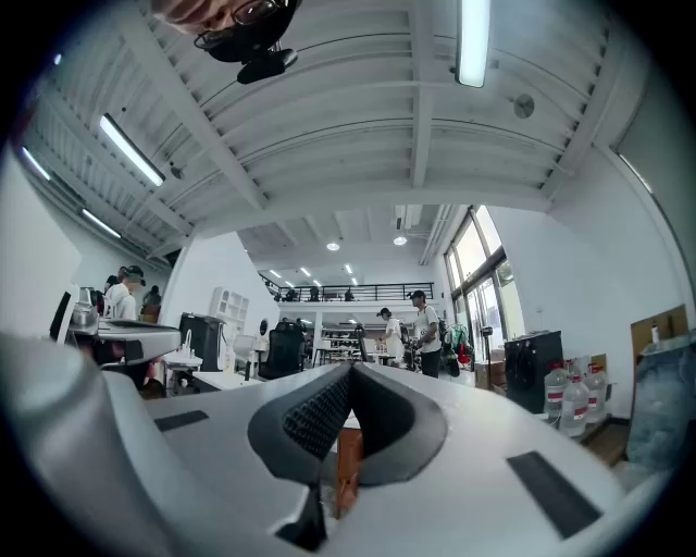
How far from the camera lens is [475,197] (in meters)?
1.644

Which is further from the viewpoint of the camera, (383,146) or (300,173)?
(300,173)

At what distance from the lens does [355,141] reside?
1.465 m

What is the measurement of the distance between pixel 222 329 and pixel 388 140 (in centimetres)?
377.5

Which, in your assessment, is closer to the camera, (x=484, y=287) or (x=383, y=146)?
(x=383, y=146)

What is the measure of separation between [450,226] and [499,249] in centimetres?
257.7

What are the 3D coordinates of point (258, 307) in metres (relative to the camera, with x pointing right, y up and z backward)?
(-3.203, -0.947, -5.233)

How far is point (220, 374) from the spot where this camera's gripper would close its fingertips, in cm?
205.1

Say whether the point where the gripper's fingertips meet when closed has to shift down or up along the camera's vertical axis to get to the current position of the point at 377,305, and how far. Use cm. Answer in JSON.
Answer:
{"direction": "down", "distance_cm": 111.2}

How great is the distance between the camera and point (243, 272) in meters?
4.598

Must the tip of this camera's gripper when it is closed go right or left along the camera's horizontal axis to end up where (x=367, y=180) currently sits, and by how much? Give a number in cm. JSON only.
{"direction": "right", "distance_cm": 20.9}

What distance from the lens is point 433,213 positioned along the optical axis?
6043 mm

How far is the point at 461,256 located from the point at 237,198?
698.7 centimetres

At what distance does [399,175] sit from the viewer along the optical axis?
5.965 ft

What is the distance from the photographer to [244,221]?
7.365ft

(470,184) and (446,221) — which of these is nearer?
(470,184)

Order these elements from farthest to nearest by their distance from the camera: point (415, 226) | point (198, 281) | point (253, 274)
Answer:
point (415, 226) → point (253, 274) → point (198, 281)

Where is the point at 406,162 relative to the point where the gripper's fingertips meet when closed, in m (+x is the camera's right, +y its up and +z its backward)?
(0.648, 1.420, -1.532)

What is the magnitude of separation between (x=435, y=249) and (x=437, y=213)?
2177 mm

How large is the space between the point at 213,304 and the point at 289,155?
158.57 inches

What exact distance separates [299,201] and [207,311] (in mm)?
3636

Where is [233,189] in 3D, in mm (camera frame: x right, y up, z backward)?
(-1747, 1337, -1969)

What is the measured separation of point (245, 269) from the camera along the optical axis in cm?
469.4

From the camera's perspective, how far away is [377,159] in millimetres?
1645

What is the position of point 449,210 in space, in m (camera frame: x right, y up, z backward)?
(3.517, 2.482, -5.148)

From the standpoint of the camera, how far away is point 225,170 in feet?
4.908

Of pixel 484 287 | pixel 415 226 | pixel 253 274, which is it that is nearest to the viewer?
pixel 484 287
